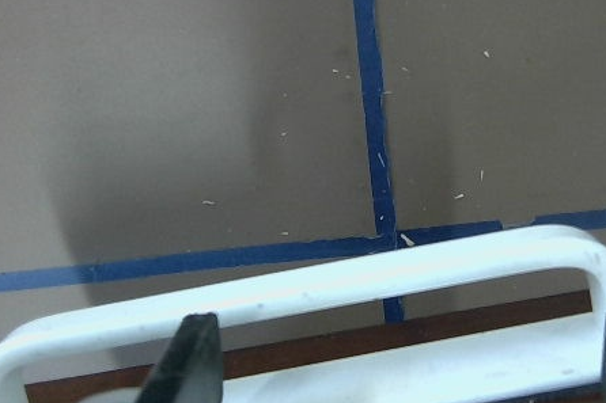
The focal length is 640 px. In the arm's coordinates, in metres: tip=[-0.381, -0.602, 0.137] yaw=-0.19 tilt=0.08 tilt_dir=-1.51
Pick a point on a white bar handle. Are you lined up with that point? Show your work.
White bar handle: pixel (503, 254)
Where the gripper would land: (389, 164)
Offset right in the picture ≈ 0.024 m
Offset up in the picture ≈ 0.014 m (measured in the arm's xy plane; from this camera angle, the point appears below the landing spot)
Picture right, in the arm's axes = (cos(yaw), sin(yaw)) = (cos(-0.19), sin(-0.19)) = (0.982, -0.189)
Picture up, in the arm's axes = (-sin(yaw), cos(yaw)) = (0.189, 0.982)
Move = offset right × picture right + offset up × picture up = 0.024 × (0.982, -0.189) + 0.014 × (0.189, 0.982) = (0.026, 0.009) m
New position = tip + move = (-0.381, -0.602) + (0.026, 0.009) = (-0.355, -0.593) m
Distance to move = √(0.026² + 0.009²) = 0.028 m
Lined up (within 0.02 m)? 0.028 ≥ 0.02, so no
